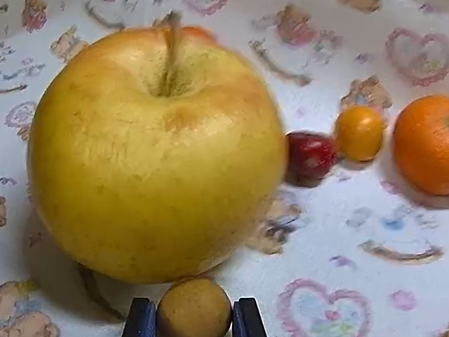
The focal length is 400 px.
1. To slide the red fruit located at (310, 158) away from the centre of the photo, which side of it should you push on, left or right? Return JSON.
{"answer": "left"}
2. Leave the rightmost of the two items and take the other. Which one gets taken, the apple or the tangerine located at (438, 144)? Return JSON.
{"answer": "the apple"}
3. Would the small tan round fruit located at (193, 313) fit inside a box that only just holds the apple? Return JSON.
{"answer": "yes"}
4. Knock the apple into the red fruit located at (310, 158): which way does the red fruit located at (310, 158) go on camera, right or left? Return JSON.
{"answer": "right"}
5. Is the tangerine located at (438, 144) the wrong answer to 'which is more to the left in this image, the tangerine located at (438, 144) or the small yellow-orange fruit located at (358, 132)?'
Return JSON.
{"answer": "yes"}
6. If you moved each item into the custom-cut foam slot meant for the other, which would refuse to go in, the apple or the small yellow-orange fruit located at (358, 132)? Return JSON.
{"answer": "the apple"}
